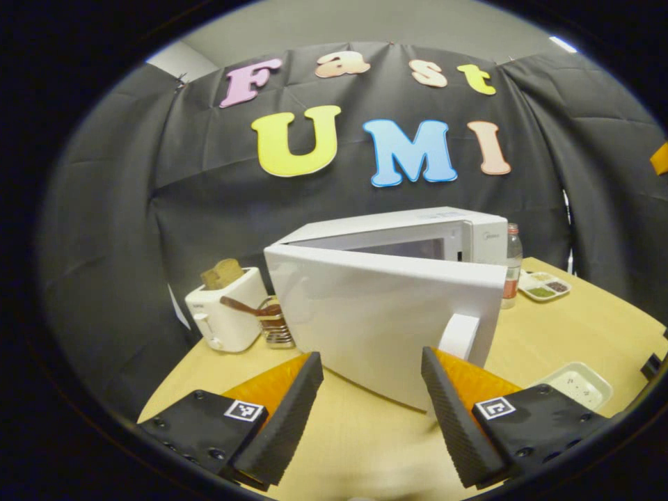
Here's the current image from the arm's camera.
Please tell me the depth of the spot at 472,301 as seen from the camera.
141 millimeters
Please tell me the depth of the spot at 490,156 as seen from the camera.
743 millimeters
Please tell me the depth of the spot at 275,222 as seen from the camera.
800 millimeters
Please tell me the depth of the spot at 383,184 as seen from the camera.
804 millimeters
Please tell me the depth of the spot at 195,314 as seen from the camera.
436 millimeters
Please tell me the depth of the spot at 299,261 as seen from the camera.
306 millimeters
